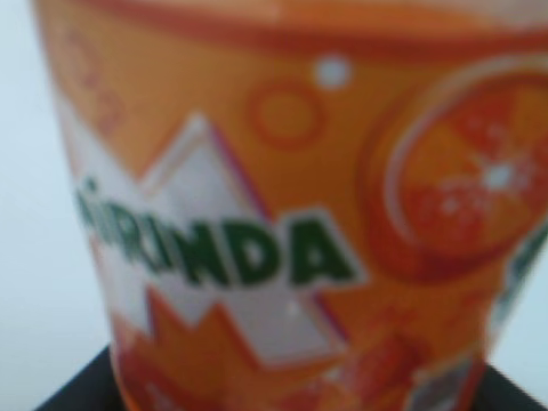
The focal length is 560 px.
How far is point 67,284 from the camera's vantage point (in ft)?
0.766

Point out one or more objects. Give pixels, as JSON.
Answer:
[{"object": "label", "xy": [295, 224]}]

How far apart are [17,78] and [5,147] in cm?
6.9

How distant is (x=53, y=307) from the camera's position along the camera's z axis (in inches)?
8.86

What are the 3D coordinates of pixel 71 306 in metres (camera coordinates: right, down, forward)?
(-0.081, 0.040, 0.226)

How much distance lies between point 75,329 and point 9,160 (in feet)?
0.379

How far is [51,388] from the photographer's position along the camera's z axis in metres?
0.200

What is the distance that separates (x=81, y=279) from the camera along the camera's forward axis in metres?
0.236

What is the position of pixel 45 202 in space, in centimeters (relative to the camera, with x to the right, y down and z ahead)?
(-10.9, -0.1, 26.8)

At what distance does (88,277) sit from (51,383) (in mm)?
48

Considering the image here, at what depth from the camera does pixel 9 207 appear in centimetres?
26.4

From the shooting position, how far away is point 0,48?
1.194 feet

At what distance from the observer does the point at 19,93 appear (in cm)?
33.2

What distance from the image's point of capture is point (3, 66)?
35.1 centimetres
